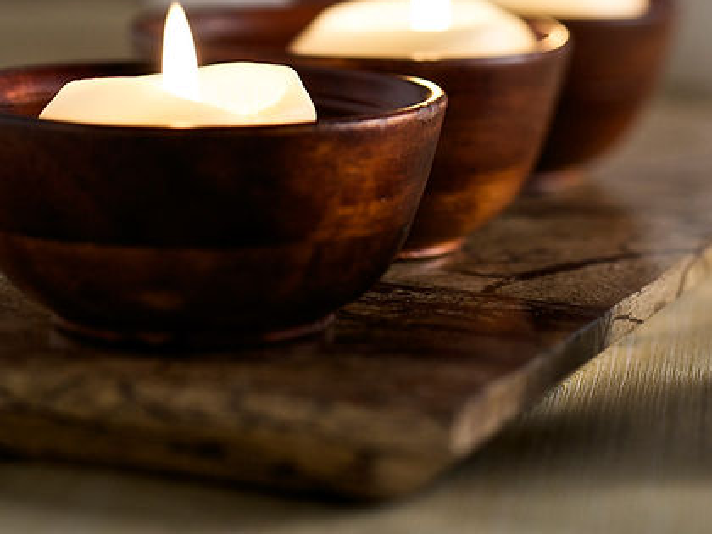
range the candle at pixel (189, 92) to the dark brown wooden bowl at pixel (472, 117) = 9 centimetres
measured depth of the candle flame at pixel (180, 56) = 47 centimetres
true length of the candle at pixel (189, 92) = 5 centimetres
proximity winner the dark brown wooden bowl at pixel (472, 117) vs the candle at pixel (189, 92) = the candle
